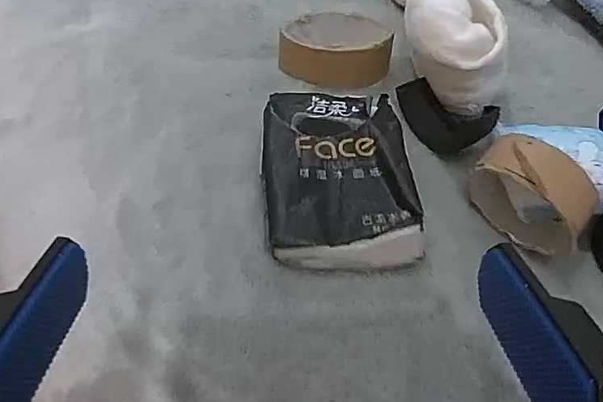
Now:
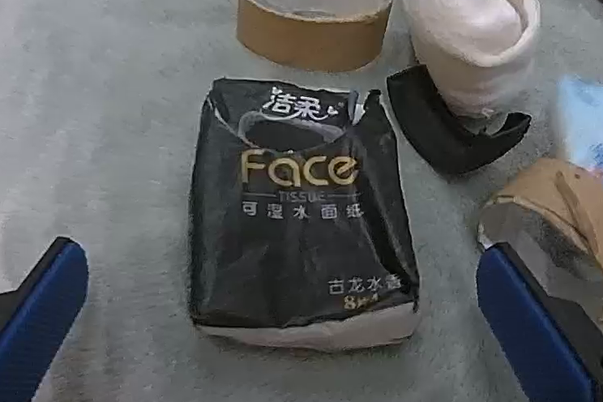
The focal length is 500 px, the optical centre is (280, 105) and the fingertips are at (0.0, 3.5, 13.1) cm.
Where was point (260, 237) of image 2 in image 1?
[312, 190]
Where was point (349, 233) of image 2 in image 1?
[373, 185]
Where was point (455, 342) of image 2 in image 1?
[456, 265]
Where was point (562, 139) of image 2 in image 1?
[529, 126]
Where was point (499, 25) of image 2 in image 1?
[475, 39]
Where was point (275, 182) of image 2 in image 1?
[319, 156]
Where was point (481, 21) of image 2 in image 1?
[462, 37]
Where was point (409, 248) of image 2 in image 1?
[414, 192]
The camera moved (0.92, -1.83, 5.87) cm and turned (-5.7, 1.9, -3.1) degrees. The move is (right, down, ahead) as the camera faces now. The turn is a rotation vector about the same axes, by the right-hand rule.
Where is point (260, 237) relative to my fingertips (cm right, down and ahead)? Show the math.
In image 1: (312, 190)
Lens distortion: small
Corrected for the turn = (312, 190) rotated by (5.7, -1.9, 3.1) degrees = (292, 141)
Shift in y = 141 - 237 = -96 px
Pixels from centre = 141 - 105 = 36 px
Depth = (focal length * move down - pixels from centre * move ahead) / shift = (500 * (-1.83) - 36 * 5.87) / (-96) = (-915 - 211.32) / (-96) = -1126.32 / (-96) = 11.7 cm
Right of the camera = (x - centre x) * depth / focal length = (260 - 280) * 11.7 / 500 = -0.5 cm
Down from the camera = (y - centre y) * depth / focal length = (237 - 105) * 11.7 / 500 = 3.1 cm
From the fingertips = (right, down, depth) - fingertips = (-0.5, 3.1, 11.7) - (0.0, 3.5, 13.1) = (-0.5, -0.4, -1.4) cm
Between the fingers? yes
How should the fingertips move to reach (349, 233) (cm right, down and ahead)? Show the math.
In image 1: (373, 185)
Lens distortion: small
Corrected for the turn = (373, 185) rotated by (5.7, -1.9, 3.1) degrees = (352, 139)
Shift in y = 139 - 233 = -94 px
Pixels from centre = 139 - 105 = 34 px
Depth = (focal length * move down - pixels from centre * move ahead) / shift = (500 * (-1.83) - 34 * 5.87) / (-94) = (-915 - 199.58) / (-94) = -1114.58 / (-94) = 11.9 cm
Right of the camera = (x - centre x) * depth / focal length = (349 - 280) * 11.9 / 500 = 1.6 cm
Down from the camera = (y - centre y) * depth / focal length = (233 - 105) * 11.9 / 500 = 3.0 cm
From the fingertips = (right, down, depth) - fingertips = (1.6, 3.0, 11.9) - (0.0, 3.5, 13.1) = (1.6, -0.5, -1.2) cm
Between the fingers? yes
